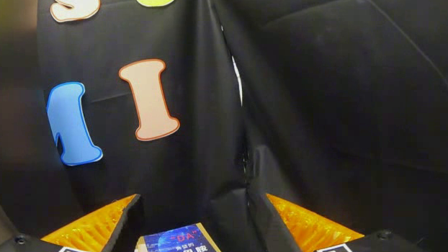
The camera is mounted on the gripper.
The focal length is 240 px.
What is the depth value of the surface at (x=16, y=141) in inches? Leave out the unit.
10.7

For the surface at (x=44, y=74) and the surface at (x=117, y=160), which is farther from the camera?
surface at (x=117, y=160)

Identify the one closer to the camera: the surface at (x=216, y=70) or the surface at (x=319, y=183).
surface at (x=319, y=183)

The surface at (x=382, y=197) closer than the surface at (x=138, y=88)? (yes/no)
yes

